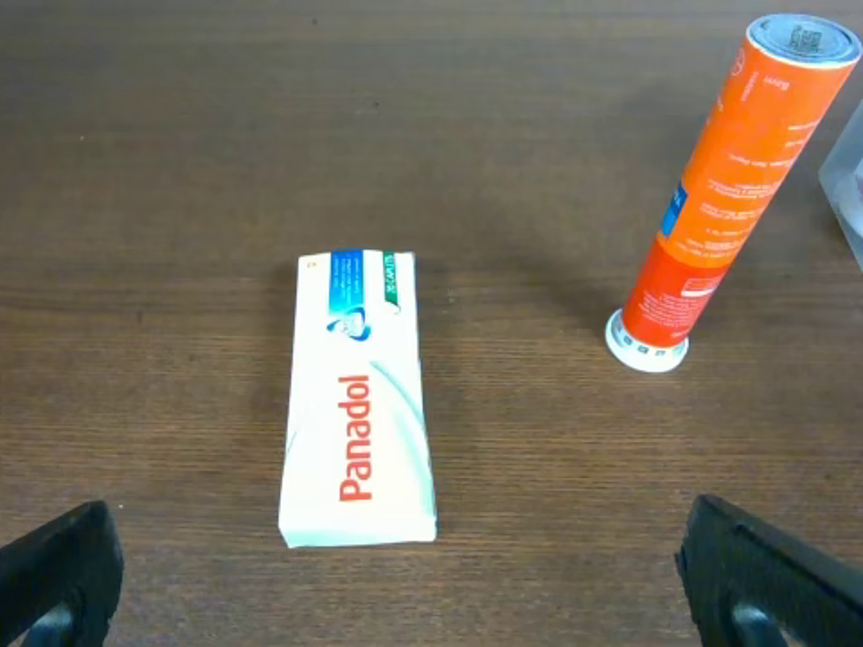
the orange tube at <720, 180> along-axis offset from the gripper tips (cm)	10.8
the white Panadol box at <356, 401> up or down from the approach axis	down
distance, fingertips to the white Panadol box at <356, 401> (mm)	118
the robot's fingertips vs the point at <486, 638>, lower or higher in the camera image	higher
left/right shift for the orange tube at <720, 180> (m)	0.096 right
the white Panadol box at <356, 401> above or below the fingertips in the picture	above
